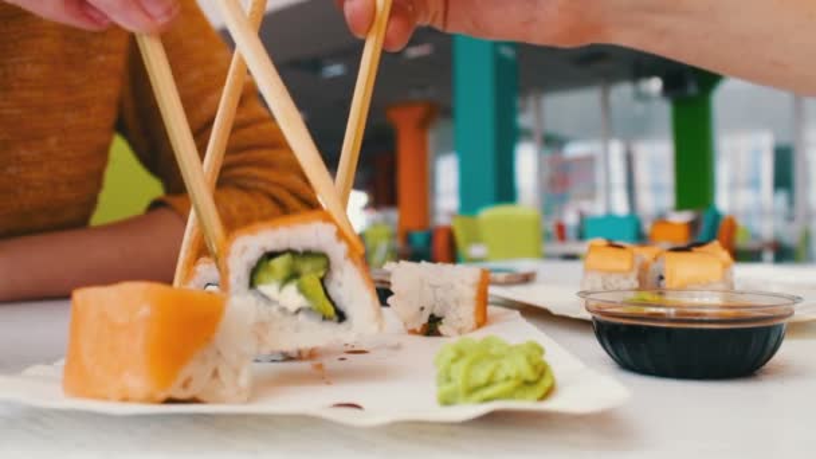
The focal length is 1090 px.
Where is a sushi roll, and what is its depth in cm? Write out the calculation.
Location: (157, 345)
Edge pixels: (69, 340), (254, 352)
Span in the image = sqrt((254 - 69)**2 + (352 - 340)**2) = 185 px
True span ~ 5.5 cm
Depth = focal length * true span / span in the image = 1090 * 5.5 / 185 = 32.4 cm
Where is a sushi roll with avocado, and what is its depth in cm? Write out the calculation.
Location: (301, 283)
Edge pixels: (232, 238), (377, 332)
Span in the image = sqrt((377 - 232)**2 + (332 - 238)**2) = 173 px
True span ~ 5.7 cm
Depth = focal length * true span / span in the image = 1090 * 5.7 / 173 = 35.9 cm
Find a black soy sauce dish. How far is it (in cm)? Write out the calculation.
Location: (689, 330)
Edge pixels: (595, 328), (783, 333)
Span in the image = sqrt((783 - 595)**2 + (333 - 328)**2) = 188 px
True span ~ 6.4 cm
Depth = focal length * true span / span in the image = 1090 * 6.4 / 188 = 37.1 cm
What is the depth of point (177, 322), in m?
0.317
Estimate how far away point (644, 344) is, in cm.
37.3
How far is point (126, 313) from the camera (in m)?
0.318
